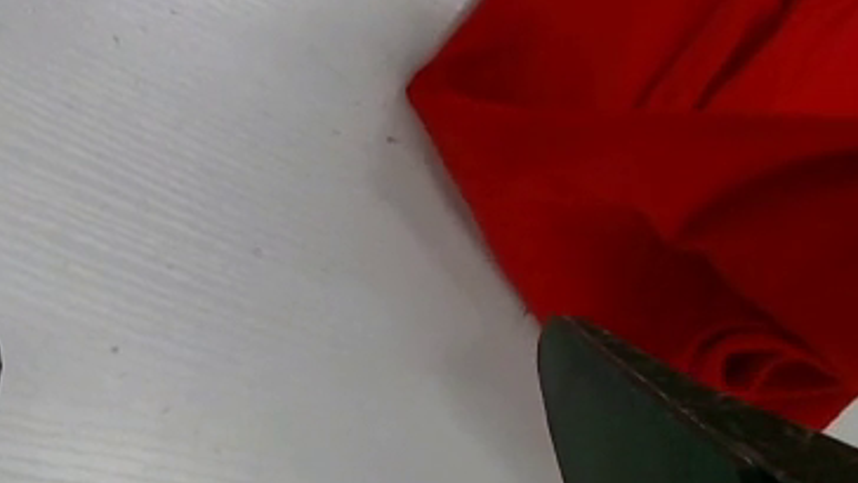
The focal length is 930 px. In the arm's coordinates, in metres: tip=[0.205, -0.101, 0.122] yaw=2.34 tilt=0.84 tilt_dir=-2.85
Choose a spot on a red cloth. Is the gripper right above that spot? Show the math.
Red cloth: at (625, 187)
Spot straight below the gripper: (82, 232)
Offset right in the picture ≈ 0.141 m
Offset up in the picture ≈ 0.011 m
Picture right, in the arm's axes = (cos(yaw), sin(yaw)) = (cos(2.34), sin(2.34)) = (-0.696, 0.718)
Picture up, in the arm's axes = (-sin(yaw), cos(yaw)) = (-0.718, -0.696)
Move = offset right * picture right + offset up * picture up = 0.141 * (-0.696, 0.718) + 0.011 * (-0.718, -0.696) = (-0.106, 0.094) m
New position = tip + move = (0.205, -0.101) + (-0.106, 0.094) = (0.099, -0.007) m
Length of the move = sqrt((-0.106)^2 + 0.094^2) = 0.142 m
Lined up (within 0.02 m)? 0.142 >= 0.02, so no
